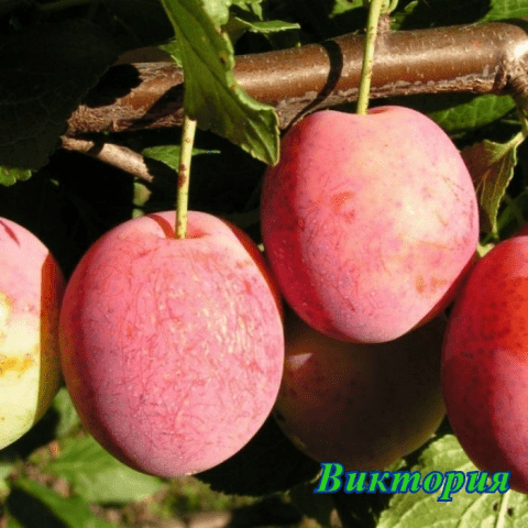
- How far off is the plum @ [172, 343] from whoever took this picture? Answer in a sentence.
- The estimated depth of the plum @ [172, 343] from the camera is 21.1 cm.
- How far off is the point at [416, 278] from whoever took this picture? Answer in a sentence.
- The estimated depth of the point at [416, 278] from the camera is 22.0 cm.
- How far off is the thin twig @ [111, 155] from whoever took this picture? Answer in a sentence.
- The estimated depth of the thin twig @ [111, 155] from the camera is 26.2 cm.
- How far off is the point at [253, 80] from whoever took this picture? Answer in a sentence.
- The estimated depth of the point at [253, 80] from the camera is 23.6 cm.
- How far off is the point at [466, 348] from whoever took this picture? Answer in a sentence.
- The estimated depth of the point at [466, 348] from the camera is 22.7 cm.
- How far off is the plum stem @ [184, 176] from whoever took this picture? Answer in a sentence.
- The estimated depth of the plum stem @ [184, 176] from the camera is 21.9 cm.
